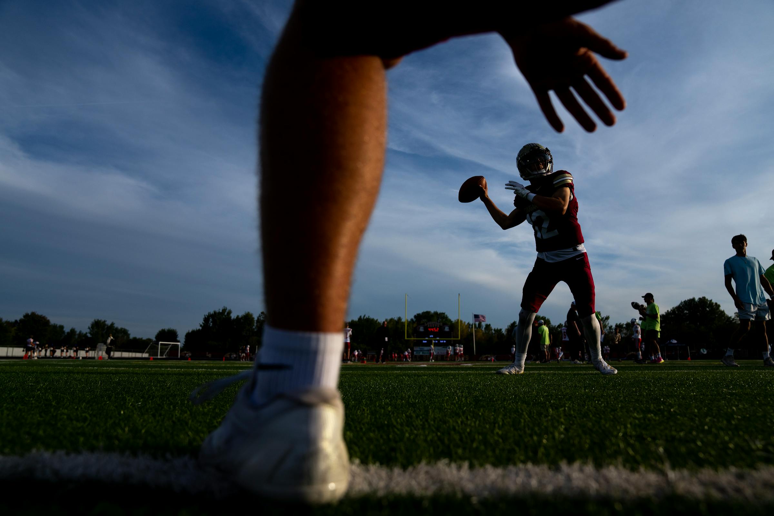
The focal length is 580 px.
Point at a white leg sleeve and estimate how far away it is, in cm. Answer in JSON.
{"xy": [523, 336], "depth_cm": 459.3}
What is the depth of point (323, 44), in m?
1.16
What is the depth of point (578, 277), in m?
4.38
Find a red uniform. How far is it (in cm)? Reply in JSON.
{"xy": [557, 241], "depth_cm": 446.6}
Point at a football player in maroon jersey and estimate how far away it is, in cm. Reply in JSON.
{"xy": [552, 248], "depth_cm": 449.2}
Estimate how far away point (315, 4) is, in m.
1.15
